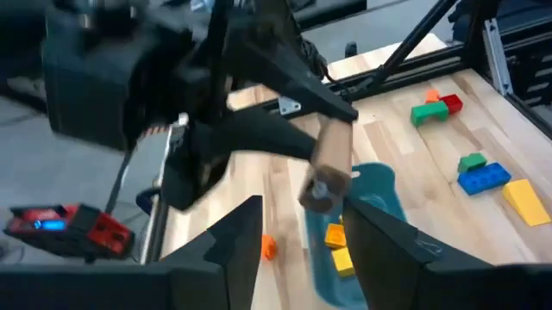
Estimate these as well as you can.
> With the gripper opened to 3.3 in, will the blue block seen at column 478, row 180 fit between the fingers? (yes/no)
Yes
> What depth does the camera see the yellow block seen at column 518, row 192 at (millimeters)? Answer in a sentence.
The range from the camera to the yellow block seen at column 518, row 192 is 411 mm.
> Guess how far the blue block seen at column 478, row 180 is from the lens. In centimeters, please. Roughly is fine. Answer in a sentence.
The depth of the blue block seen at column 478, row 180 is 44 cm.
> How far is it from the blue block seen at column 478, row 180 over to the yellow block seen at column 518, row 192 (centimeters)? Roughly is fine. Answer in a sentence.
A straight line from the blue block seen at column 478, row 180 to the yellow block seen at column 518, row 192 would be 5 cm long.
